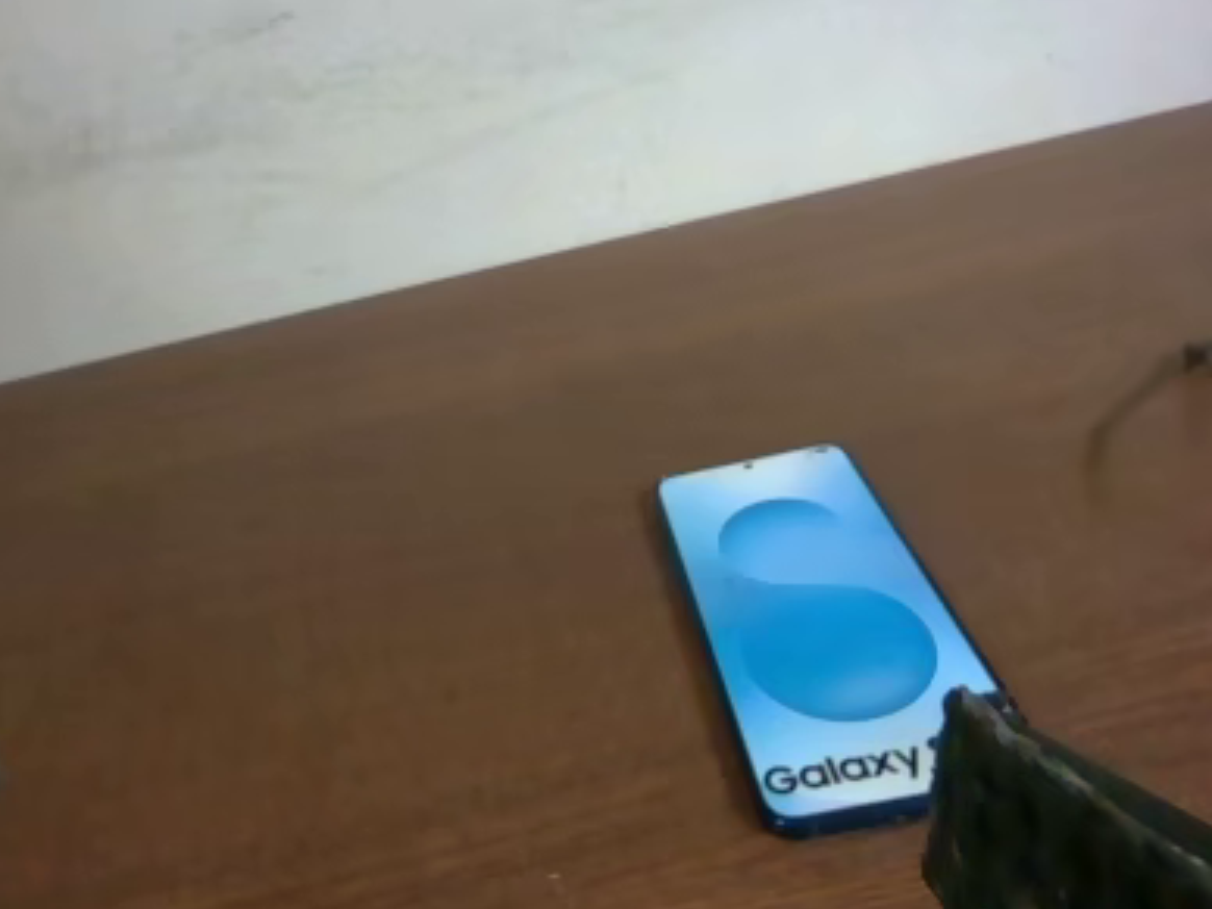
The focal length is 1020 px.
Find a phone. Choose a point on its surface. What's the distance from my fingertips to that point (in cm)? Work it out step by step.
Where the fingertips would meet: pixel (460, 752), depth ≈ 9.5 cm
Phone: pixel (838, 641), depth ≈ 31.1 cm
Ahead = object depth - fingertip depth = 31.1 - 9.5 = 21.6 cm
Right of the fingertips ≈ 11.4 cm
Down from the fingertips ≈ 4.3 cm
Distance = sqrt(ahead^2 + right^2 + down^2) = sqrt(21.6^2 + 11.4^2 + 4.3^2) = 24.8 cm
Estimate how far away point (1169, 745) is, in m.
0.27
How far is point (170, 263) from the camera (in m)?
0.61
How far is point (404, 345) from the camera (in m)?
0.57
